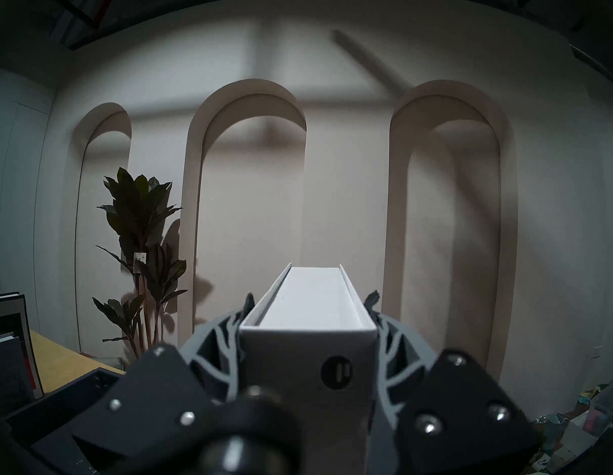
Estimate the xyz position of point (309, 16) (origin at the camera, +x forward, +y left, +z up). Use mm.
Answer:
(1476, -21, 1507)

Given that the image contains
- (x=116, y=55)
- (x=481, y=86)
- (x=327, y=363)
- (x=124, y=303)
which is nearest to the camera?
(x=327, y=363)

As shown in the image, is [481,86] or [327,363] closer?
[327,363]

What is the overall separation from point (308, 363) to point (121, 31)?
3042 mm

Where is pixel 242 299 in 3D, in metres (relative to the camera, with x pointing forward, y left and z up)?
(1.694, 0.446, -0.435)

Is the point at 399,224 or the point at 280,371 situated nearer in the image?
the point at 280,371

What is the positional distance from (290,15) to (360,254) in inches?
66.46

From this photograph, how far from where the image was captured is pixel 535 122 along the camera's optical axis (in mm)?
1263

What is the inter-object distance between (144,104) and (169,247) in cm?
109.2

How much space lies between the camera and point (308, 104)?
4.797 ft

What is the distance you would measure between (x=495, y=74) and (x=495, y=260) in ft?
3.966

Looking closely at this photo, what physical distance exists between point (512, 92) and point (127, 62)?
2854mm

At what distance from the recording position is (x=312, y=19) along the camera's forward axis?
4.829ft

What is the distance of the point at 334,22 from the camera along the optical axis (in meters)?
1.452

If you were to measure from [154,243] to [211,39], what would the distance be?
150.1 cm

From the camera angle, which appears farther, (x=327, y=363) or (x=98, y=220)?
(x=98, y=220)

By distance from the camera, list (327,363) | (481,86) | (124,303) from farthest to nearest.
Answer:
(124,303)
(481,86)
(327,363)

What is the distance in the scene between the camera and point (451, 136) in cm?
152.6

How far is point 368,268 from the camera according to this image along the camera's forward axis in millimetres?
1390

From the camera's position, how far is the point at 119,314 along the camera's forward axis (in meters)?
1.438

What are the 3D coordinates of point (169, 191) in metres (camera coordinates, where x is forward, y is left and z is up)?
(1.568, 0.902, 0.307)

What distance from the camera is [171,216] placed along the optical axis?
156.3 centimetres

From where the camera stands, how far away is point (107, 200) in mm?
1856
